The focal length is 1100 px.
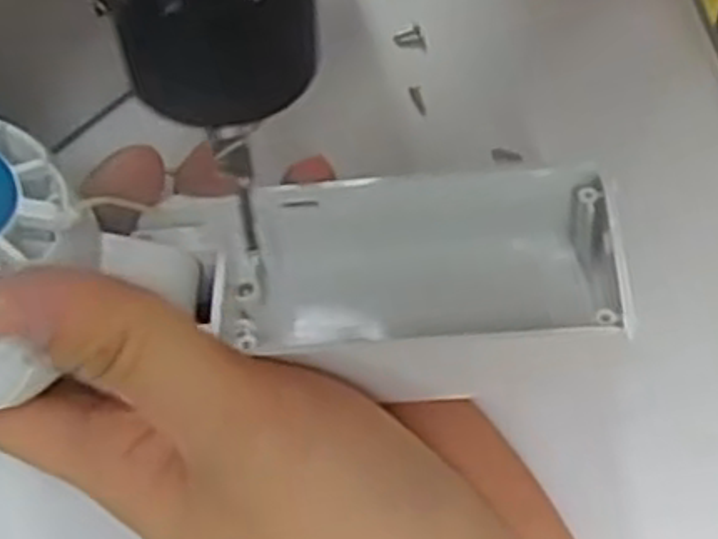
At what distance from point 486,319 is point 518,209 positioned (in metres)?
0.03

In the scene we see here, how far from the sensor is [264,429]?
0.20 meters

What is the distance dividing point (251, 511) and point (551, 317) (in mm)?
85

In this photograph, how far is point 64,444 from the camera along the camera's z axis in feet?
0.76

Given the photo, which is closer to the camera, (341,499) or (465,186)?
(341,499)

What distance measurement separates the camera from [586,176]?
0.23 metres

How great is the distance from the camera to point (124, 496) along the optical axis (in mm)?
222

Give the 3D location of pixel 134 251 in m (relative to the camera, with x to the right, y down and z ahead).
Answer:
(-0.049, -0.004, 0.235)

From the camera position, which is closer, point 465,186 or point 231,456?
point 231,456

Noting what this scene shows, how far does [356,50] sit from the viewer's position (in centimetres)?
30.3

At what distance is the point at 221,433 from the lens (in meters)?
0.20

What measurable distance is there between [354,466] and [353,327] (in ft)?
0.18

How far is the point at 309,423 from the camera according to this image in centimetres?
19.8

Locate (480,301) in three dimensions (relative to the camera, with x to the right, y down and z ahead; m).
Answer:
(0.027, 0.007, 0.247)

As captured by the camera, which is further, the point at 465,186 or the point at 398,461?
the point at 465,186

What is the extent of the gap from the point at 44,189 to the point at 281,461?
77 millimetres

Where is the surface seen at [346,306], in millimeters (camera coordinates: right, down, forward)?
(-3, 8, 250)

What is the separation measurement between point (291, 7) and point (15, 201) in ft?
0.25

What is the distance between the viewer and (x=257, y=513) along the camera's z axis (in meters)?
0.20

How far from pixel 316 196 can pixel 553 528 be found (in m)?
0.09

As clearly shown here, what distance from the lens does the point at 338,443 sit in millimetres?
197
